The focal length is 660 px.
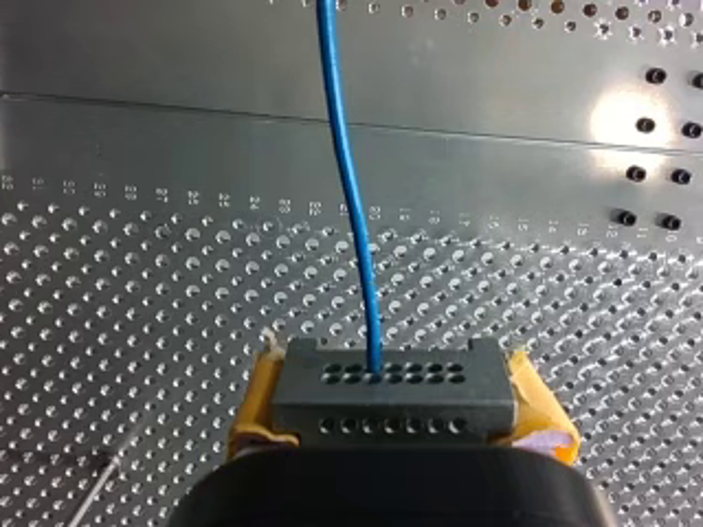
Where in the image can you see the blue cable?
[348, 165]

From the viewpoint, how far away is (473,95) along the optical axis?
1.367 feet

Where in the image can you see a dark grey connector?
(394, 409)

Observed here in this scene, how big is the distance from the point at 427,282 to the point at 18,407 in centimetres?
30.8

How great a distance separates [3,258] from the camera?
458 millimetres

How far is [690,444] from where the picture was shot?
48.2 cm

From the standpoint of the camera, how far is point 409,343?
46.6 cm

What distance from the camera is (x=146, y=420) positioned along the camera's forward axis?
19.25 inches

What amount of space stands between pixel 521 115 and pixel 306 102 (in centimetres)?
13.7

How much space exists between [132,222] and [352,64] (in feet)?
0.582

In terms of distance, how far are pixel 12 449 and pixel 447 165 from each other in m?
0.378

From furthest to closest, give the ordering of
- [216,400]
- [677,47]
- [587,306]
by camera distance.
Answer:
[216,400], [587,306], [677,47]

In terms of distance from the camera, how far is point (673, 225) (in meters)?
0.430

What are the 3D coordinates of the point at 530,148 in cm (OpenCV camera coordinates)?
(11.5, -7.4, 42.4)

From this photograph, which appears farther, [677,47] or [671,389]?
[671,389]

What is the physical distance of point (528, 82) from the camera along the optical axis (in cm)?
41.3

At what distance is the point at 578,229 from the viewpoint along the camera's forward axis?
0.438 meters

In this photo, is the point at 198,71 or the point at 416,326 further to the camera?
the point at 416,326

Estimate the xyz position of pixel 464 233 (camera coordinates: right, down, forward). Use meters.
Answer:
(0.076, -0.020, 0.442)
